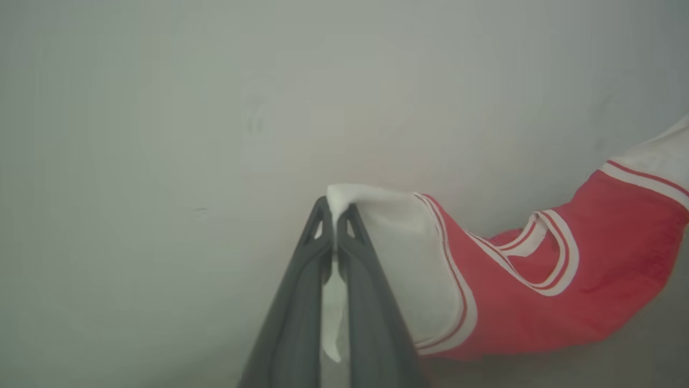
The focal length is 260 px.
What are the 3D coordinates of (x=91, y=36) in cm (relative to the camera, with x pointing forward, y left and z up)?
(28.4, 28.7, 17.3)

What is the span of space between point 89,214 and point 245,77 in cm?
27.9

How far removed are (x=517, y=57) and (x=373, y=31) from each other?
0.855ft

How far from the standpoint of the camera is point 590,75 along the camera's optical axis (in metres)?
0.477

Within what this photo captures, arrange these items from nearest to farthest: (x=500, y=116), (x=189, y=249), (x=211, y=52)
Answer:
1. (x=211, y=52)
2. (x=189, y=249)
3. (x=500, y=116)

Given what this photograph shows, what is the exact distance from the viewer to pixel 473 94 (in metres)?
0.428

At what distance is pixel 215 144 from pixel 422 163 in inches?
12.67

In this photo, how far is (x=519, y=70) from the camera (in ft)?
1.426

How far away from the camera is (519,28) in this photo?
1.345 ft

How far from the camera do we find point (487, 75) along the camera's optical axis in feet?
1.389

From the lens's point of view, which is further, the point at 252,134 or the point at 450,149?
the point at 450,149

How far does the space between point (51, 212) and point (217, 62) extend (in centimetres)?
29.9

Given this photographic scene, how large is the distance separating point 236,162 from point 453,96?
0.351 metres

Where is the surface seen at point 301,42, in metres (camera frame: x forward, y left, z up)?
(0.341, 0.053, 0.189)

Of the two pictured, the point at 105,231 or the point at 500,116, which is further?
the point at 500,116

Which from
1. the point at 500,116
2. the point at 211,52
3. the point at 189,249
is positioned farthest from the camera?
the point at 500,116

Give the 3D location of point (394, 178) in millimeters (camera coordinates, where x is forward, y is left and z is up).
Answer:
(440, -89, 14)

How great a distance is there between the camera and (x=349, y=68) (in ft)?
1.202

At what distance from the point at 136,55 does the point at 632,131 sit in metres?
0.943

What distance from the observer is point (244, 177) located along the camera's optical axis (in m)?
0.379

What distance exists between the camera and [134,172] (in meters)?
0.341

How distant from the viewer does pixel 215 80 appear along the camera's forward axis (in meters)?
0.331

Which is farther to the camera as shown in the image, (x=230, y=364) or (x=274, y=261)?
(x=274, y=261)
